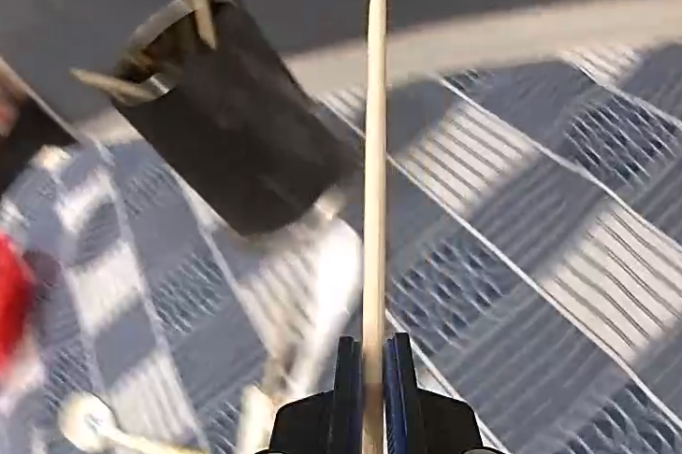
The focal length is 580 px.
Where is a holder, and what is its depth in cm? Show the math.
Pixel: (233, 143)
Edge pixels: (169, 165), (282, 59)
Size in the image = sqrt((282 - 169)**2 + (165 - 59)**2) = 155 px
Physical size ~ 9.8 cm
Depth = focal length * physical size / size in the image = 580 * 9.8 / 155 = 36.7 cm
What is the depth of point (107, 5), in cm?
53.5
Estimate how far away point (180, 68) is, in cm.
30.0
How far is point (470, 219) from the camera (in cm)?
35.4
